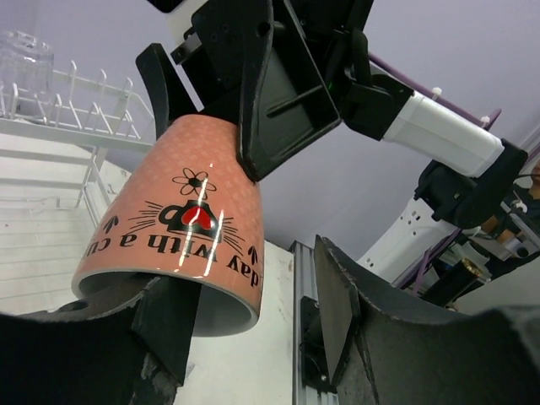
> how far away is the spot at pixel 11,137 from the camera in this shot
646 millimetres
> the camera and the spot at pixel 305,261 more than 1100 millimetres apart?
nope
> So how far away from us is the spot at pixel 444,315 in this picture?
62 millimetres
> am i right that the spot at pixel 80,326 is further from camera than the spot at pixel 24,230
nope
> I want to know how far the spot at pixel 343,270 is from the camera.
100 millimetres
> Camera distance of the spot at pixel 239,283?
115 millimetres
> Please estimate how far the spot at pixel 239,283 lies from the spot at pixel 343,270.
37 millimetres
